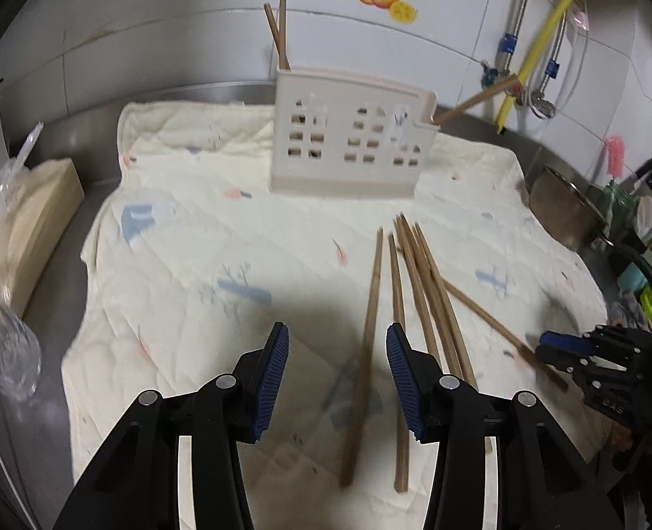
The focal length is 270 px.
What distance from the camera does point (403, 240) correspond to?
0.272m

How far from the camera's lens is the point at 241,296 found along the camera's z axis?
0.672ft

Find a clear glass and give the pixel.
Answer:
(4, 351)

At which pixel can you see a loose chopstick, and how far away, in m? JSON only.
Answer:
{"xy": [368, 329], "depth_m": 0.202}

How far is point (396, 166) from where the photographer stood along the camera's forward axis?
30.1 centimetres

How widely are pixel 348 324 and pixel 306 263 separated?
68mm

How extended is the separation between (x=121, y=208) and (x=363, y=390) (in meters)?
0.290

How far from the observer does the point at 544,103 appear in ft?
1.092

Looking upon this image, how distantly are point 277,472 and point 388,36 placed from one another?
49.6 cm

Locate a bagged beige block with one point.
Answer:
(22, 223)

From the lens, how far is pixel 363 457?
0.136 m

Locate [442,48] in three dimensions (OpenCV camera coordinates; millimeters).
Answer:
(185, -351, 303)

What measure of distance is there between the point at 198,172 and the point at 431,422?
0.340m

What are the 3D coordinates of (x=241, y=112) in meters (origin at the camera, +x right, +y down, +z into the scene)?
(-0.108, -0.188, 0.288)

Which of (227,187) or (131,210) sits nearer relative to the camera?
(131,210)

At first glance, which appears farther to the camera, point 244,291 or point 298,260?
point 298,260

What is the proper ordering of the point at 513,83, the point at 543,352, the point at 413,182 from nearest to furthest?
1. the point at 543,352
2. the point at 513,83
3. the point at 413,182

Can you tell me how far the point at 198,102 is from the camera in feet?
0.876

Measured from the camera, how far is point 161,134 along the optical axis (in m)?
0.272

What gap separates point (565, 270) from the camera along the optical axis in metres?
0.302

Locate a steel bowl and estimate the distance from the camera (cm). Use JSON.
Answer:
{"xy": [563, 209], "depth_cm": 32.5}

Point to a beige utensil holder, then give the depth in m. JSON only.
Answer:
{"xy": [350, 136], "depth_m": 0.262}

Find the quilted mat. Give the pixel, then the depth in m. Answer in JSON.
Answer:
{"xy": [181, 258], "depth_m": 0.217}
